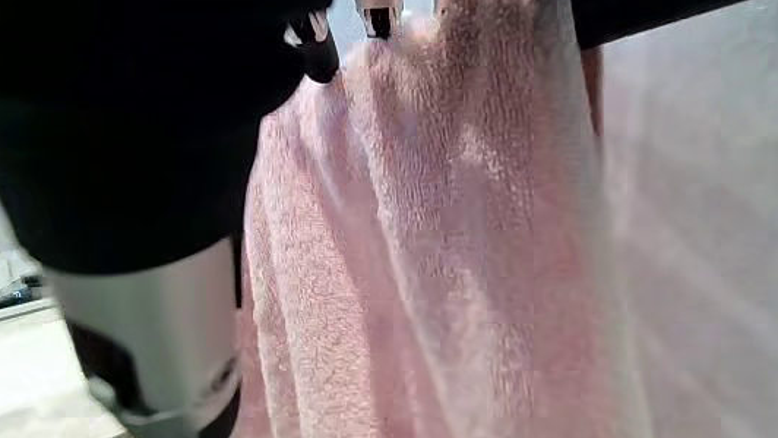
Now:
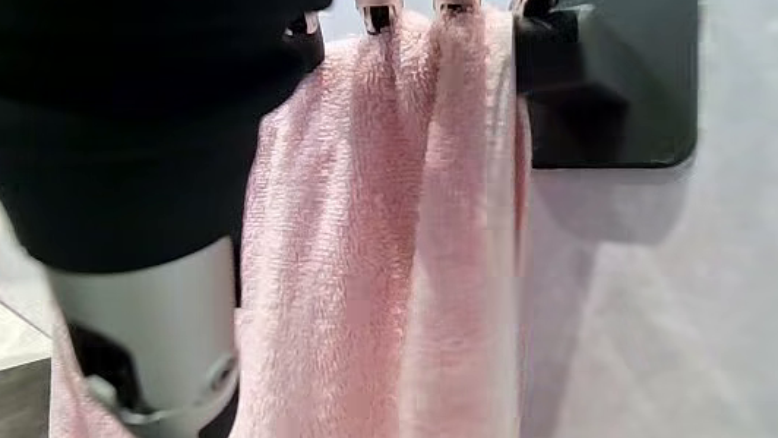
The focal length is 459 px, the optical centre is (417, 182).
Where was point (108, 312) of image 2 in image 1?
on the gripper
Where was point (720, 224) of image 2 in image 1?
out of view
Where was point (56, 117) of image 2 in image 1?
on the gripper
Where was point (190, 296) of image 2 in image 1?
on the gripper
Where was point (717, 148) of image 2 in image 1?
out of view
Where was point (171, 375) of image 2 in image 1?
on the gripper
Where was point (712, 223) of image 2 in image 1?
out of view
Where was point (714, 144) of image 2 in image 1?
out of view
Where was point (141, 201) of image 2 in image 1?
on the gripper
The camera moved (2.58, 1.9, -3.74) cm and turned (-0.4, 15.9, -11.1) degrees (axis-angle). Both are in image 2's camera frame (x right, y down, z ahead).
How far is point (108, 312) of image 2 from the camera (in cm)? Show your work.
In image 1: it moves with the camera, so can't triangulate
Depth by eye ≈ 6.6 cm
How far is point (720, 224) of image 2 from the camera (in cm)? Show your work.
In image 1: out of view, so can't triangulate
Depth by eye ≈ 18.7 cm
